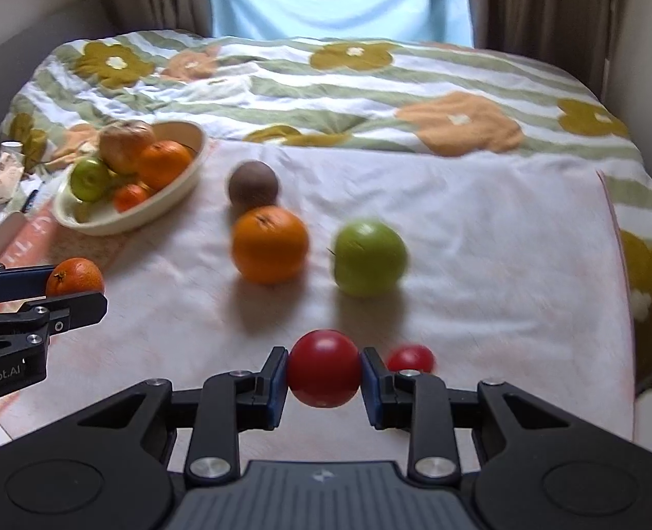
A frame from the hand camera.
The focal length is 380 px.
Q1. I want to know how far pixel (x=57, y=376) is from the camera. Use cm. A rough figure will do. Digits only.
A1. 25

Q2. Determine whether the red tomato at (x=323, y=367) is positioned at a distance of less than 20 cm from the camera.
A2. yes

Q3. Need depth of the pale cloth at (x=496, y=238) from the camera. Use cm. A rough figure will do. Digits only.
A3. 30

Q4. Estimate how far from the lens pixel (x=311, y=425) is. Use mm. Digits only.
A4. 219

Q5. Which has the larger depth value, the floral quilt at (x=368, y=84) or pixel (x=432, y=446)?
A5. floral quilt at (x=368, y=84)

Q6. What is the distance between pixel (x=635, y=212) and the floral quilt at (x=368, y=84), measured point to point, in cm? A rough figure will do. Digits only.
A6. 70

